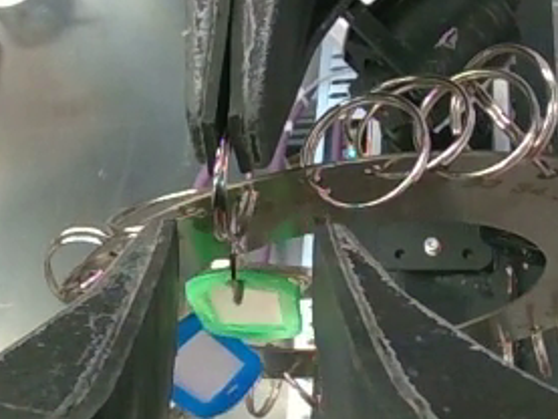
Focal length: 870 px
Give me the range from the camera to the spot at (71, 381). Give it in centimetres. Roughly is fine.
From the lens, the spot at (71, 381) is about 8 cm away.
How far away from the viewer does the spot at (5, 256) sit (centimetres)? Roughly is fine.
In camera coordinates, the spot at (5, 256) has a depth of 62 cm.
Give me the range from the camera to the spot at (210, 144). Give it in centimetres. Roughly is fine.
The spot at (210, 144) appears at a camera distance of 14 cm.
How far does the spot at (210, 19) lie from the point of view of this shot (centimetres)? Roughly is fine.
From the viewpoint of this photo, the spot at (210, 19) is 13 cm away.
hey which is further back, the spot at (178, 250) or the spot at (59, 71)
Between the spot at (59, 71) and the spot at (178, 250), the one that lies farther from the camera is the spot at (59, 71).
